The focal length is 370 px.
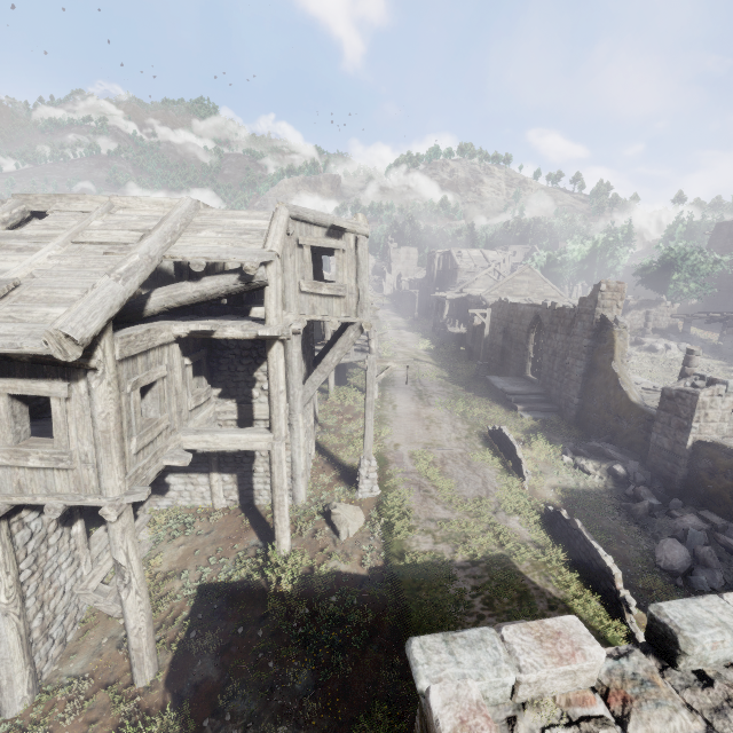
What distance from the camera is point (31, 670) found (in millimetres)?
7309

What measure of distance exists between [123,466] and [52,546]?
10.8ft

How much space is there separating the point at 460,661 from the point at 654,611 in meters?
1.80

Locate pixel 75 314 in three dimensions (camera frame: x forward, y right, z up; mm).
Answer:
(5641, -4486, 802)

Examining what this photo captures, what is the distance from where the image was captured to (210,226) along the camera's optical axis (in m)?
9.18

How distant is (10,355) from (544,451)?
54.4 feet

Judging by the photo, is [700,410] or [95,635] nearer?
[95,635]

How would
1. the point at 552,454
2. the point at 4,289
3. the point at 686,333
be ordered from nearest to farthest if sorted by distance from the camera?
the point at 4,289 < the point at 552,454 < the point at 686,333

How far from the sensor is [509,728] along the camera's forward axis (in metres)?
2.46

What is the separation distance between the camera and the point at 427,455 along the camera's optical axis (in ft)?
47.6

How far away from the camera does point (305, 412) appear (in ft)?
41.9

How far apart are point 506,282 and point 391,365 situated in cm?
2808

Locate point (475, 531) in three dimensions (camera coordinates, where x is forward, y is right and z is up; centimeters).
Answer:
(1083, 323, -489)

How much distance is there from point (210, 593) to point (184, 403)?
483 centimetres

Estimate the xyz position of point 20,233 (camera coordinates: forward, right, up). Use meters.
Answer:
(8.45, -7.99, 3.08)

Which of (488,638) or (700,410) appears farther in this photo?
(700,410)

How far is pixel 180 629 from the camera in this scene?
8492mm

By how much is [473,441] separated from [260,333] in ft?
36.8

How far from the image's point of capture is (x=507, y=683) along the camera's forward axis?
2518 mm

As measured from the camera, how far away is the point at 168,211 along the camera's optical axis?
9.75 m

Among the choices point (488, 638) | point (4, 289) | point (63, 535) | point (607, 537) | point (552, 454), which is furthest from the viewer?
point (552, 454)

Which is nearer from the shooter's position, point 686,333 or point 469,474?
point 469,474

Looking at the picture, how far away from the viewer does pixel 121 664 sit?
7.88 metres
